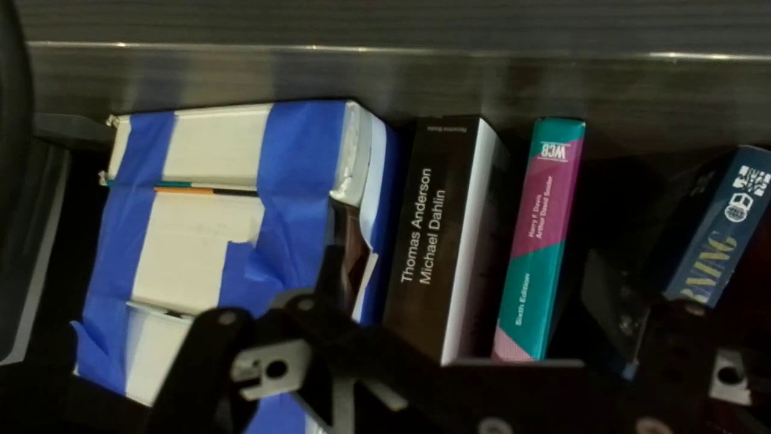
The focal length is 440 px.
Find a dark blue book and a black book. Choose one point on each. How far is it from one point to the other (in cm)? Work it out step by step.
Dark blue book: at (723, 229), depth ≈ 21.0 cm
Black book: at (433, 235), depth ≈ 22.7 cm
Difference in the image plane ≈ 13.5 cm
Depth difference = 22.7 - 21.0 = 1.7 cm
Distance = √(difference in the image plane² + depth difference²) = √(13.5² + 1.7²) = 13.6 cm
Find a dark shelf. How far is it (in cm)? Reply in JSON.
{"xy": [385, 75], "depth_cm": 19.5}
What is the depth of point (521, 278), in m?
0.20
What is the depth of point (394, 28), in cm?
17.2
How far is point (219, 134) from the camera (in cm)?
26.3
